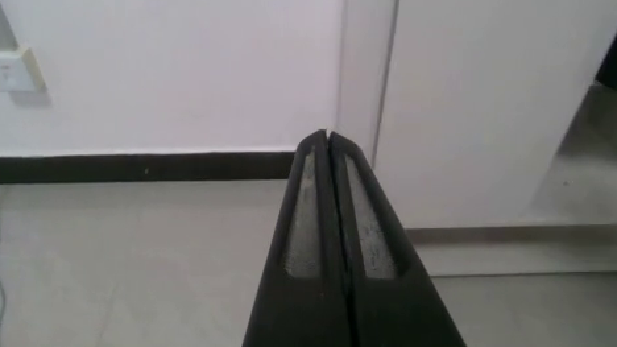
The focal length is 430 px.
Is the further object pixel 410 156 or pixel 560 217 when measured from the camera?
pixel 560 217

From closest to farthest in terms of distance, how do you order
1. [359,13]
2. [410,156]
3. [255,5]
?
[359,13], [410,156], [255,5]

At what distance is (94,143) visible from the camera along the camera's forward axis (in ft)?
2.480

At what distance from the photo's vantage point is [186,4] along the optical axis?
62.2 centimetres

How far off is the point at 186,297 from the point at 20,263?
0.293 metres

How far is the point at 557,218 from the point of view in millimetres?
644

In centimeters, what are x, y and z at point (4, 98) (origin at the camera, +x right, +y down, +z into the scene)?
(-51.2, -12.6, 68.7)

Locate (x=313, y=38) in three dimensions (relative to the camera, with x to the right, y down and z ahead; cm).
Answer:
(0.5, -21.2, 67.0)

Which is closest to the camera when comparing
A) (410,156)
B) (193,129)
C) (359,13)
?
(359,13)

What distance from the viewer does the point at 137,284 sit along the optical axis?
67.2 centimetres

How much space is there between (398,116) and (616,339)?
0.514m

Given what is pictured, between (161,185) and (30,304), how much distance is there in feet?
0.939

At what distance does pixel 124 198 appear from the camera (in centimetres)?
78.5

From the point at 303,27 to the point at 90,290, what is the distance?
0.532 m

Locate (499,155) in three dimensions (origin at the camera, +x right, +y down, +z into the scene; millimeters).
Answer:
(234, -23, 537)

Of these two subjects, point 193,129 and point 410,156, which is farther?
point 193,129

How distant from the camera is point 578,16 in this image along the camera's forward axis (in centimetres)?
42.3

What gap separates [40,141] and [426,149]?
0.665 m

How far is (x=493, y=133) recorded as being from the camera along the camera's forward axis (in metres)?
0.513

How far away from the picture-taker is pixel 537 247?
75.1cm

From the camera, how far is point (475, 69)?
452mm

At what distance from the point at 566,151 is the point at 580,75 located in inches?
12.03

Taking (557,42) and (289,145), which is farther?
(289,145)
